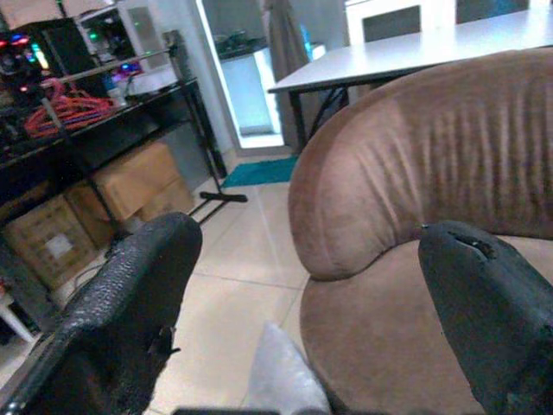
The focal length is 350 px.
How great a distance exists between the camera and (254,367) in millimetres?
697

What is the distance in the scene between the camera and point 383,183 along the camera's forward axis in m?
0.761

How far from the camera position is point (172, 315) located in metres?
0.078

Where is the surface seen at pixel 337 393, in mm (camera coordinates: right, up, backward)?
(94, -307, -576)

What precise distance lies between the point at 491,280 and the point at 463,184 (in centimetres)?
77.0

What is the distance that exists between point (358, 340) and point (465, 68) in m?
0.611

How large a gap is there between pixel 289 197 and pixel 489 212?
1.404ft

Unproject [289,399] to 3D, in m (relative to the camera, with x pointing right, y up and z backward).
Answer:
(0.016, -0.322, -0.588)

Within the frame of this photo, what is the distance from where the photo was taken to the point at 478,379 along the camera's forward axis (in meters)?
0.074

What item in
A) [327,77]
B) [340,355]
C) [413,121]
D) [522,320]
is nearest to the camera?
[522,320]

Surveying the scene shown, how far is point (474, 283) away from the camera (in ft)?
0.239

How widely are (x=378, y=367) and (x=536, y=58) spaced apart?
26.36 inches

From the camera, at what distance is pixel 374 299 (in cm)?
67.2

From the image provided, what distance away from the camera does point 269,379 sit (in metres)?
0.640

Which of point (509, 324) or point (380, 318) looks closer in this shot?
point (509, 324)

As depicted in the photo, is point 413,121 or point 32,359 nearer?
point 32,359

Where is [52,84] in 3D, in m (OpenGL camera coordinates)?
(-0.821, 0.442, -1.253)

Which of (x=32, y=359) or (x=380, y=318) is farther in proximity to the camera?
(x=380, y=318)

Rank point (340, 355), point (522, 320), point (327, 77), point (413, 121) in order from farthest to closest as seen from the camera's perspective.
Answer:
point (327, 77)
point (413, 121)
point (340, 355)
point (522, 320)

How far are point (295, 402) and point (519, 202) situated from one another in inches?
23.18

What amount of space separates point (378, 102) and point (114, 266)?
2.639ft

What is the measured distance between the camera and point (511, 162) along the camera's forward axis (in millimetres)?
705

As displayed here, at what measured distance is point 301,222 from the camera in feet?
2.352
